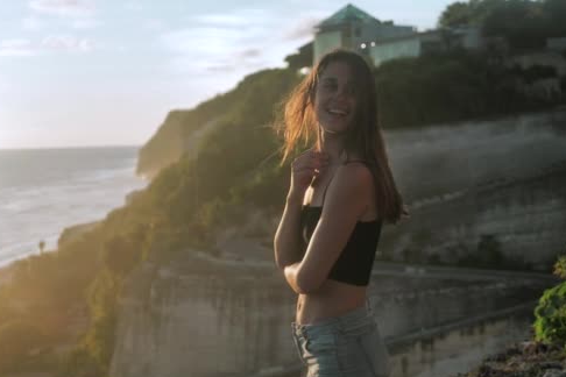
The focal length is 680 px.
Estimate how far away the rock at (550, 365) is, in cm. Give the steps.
Endpoints: (541, 365), (560, 365)
Actual size: about 20.9 cm
Size in pixels = 560 - 541 = 19 px
Distance = focal length * actual size / size in pixels = 680 * 20.9 / 19 = 748.0 cm
